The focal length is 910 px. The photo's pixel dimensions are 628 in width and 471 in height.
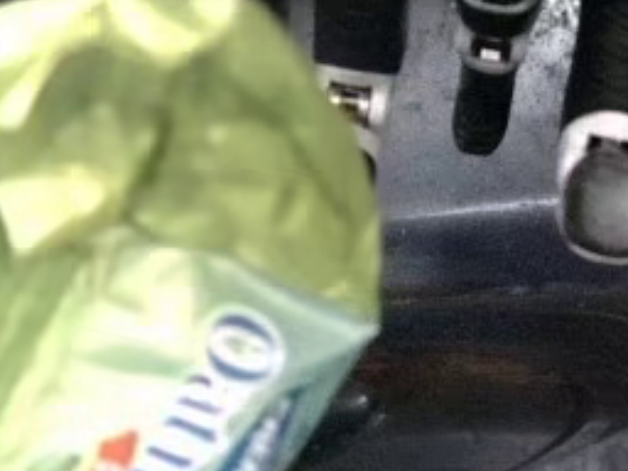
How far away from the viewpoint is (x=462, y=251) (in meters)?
0.294

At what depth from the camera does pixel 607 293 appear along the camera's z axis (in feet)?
0.835

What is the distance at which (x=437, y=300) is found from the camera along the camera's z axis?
0.915 feet

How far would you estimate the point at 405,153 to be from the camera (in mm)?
306

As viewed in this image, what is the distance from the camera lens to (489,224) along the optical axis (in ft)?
0.970

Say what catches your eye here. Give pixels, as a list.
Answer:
- packet (91,381)

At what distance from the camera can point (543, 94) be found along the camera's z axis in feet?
0.935
